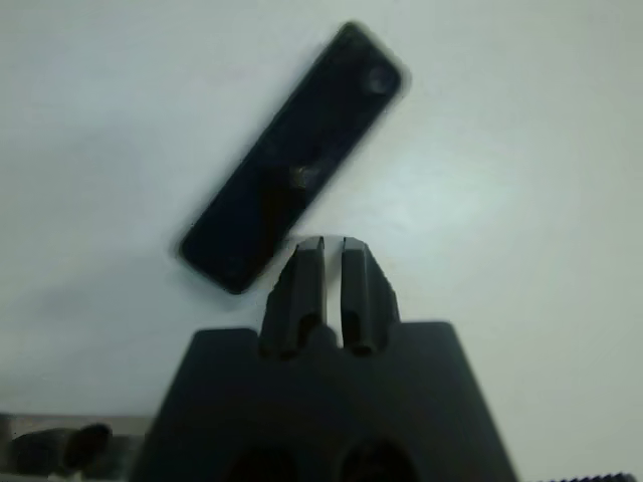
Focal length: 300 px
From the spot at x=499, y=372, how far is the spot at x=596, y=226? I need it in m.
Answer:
roughly 0.082 m
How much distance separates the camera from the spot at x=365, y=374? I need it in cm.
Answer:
roughly 5.4 cm
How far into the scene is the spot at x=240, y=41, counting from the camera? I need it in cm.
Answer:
roughly 9.9 cm
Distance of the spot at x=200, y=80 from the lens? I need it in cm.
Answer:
roughly 9.9 cm
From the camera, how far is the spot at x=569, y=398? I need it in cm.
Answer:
roughly 15.6 cm
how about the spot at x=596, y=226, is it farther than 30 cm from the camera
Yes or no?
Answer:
no
